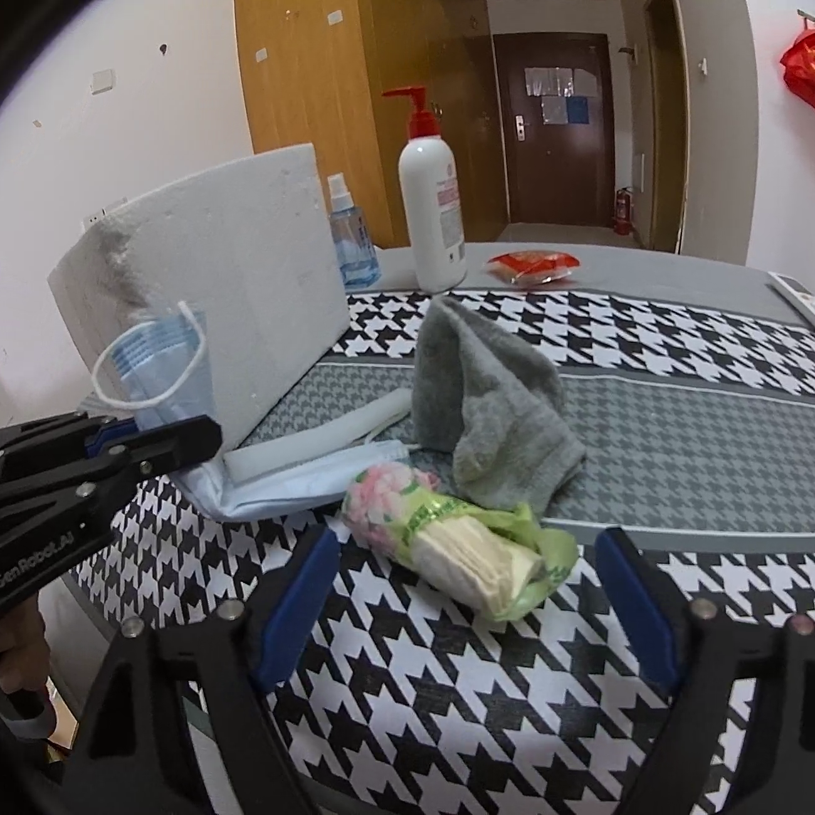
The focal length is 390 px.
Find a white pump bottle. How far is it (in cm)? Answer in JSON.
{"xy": [431, 207], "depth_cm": 28.8}
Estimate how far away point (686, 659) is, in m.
0.06
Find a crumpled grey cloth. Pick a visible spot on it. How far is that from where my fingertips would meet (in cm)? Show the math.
Where the fingertips would meet: at (468, 532), depth ≈ 12.9 cm
Crumpled grey cloth: at (491, 402), depth ≈ 13.9 cm
Forward = object depth - fingertip depth = 13.9 - 12.9 = 1.0 cm
Right of the fingertips ≈ 0.8 cm
Down from the fingertips ≈ -4.5 cm
Straight-line distance = sqrt(forward^2 + right^2 + down^2) = sqrt(1.0^2 + 0.8^2 + (-4.5)^2) = 4.7 cm
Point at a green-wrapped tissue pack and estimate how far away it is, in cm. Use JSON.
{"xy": [466, 552], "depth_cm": 10.2}
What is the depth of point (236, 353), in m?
0.20
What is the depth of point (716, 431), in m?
0.18
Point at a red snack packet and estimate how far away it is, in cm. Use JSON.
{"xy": [535, 264], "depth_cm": 31.6}
